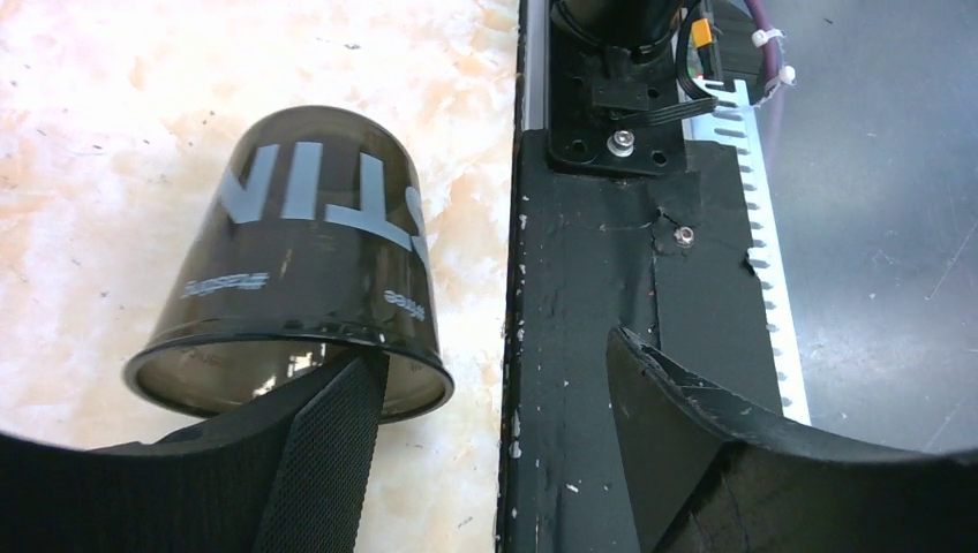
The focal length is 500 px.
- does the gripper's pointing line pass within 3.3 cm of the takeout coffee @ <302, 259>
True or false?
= false
